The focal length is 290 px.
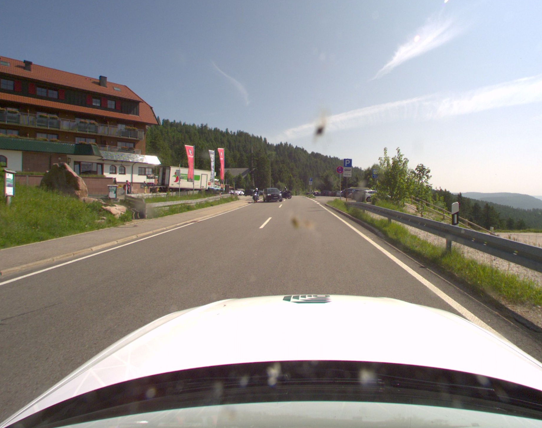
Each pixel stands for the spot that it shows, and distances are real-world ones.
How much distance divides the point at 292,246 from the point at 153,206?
10636 millimetres

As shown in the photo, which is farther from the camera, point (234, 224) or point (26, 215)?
point (234, 224)

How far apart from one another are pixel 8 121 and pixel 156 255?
137ft

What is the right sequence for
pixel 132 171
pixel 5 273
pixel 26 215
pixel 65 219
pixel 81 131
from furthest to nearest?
1. pixel 132 171
2. pixel 81 131
3. pixel 65 219
4. pixel 26 215
5. pixel 5 273

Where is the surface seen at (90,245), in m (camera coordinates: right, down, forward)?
(-4.78, 0.79, 8.46)

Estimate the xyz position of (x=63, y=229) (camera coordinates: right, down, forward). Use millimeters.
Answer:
(-6602, 437, 10235)

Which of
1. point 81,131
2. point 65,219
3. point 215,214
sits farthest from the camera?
point 81,131

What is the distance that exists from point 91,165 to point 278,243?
4465cm

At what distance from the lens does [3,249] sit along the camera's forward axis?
26.3 ft

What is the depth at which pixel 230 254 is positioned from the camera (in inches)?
270

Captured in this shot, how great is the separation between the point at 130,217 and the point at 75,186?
17.3 ft

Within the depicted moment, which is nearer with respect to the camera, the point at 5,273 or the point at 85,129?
the point at 5,273

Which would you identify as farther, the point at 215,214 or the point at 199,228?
the point at 215,214

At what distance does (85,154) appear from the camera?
117 feet

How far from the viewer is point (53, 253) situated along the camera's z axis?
7473mm

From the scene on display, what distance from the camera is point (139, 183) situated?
151ft

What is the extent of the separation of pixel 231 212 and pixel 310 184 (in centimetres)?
3174

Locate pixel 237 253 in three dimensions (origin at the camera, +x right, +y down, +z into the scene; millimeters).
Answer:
(-735, 895, 7027)

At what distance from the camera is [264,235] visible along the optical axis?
9492 mm

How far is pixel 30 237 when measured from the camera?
892 cm

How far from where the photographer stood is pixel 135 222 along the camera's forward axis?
44.9ft

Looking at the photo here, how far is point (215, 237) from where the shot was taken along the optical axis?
9393 mm

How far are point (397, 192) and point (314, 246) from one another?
16.1 metres
